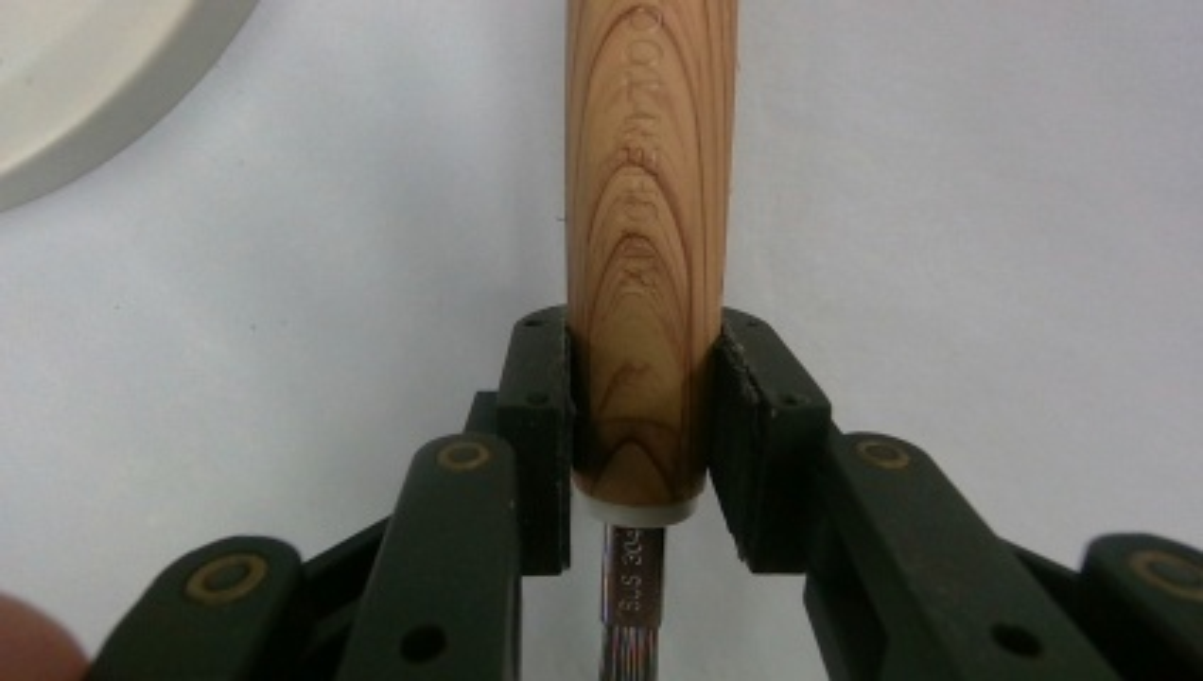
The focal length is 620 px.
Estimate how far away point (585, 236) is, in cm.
8.5
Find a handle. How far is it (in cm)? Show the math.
Position in the image: (648, 46)
Edge pixels: (568, 263), (722, 263)
Size in the image = 722 − 568 = 154 px
Real size ≈ 2.1 cm
Distance from the camera = focal length × real size ÷ size in the image = 620 × 2.1 ÷ 154 = 8.5 cm
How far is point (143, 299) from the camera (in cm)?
12.0
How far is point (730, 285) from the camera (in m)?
0.119
